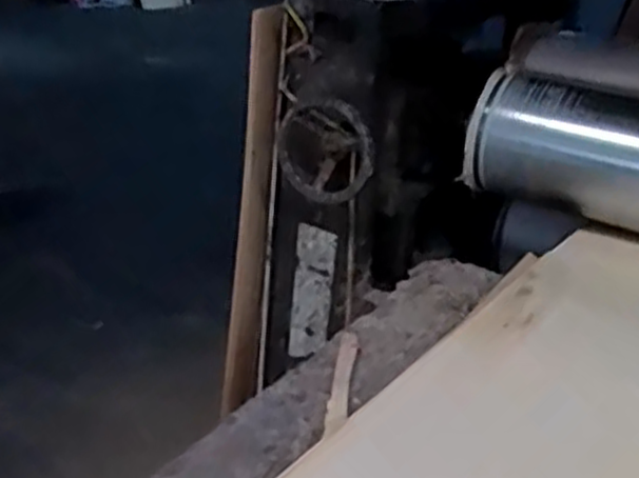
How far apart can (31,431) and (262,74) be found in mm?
1313

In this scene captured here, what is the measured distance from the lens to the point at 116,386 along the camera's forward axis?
2.304 m

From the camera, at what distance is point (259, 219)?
1.361 metres

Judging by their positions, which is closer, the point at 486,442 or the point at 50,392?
the point at 486,442

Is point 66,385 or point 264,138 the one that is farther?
point 66,385

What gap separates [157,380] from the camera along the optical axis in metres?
2.321

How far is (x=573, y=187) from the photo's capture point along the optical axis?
1.242m

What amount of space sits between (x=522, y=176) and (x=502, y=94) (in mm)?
132

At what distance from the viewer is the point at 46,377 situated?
2.302 m

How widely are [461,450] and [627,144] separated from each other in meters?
0.612

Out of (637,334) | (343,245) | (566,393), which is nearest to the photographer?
(566,393)

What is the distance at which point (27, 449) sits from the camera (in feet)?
6.771

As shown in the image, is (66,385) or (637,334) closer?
(637,334)

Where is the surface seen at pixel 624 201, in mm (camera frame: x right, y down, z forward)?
(455, -56, 1215)

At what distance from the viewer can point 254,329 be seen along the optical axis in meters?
1.442

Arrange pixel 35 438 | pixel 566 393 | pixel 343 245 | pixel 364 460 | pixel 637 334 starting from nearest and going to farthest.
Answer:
pixel 364 460 < pixel 566 393 < pixel 637 334 < pixel 343 245 < pixel 35 438

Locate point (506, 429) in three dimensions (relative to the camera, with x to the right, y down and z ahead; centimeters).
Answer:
(19.0, 19.4, 83.3)

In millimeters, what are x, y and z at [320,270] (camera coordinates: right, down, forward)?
(1, 51, 1341)

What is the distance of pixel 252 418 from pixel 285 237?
447 millimetres

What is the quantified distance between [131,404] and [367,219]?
122.5 centimetres

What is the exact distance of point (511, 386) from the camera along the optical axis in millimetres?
897

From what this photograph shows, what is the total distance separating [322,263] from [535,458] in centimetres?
60.8

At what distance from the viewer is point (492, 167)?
127.4 centimetres
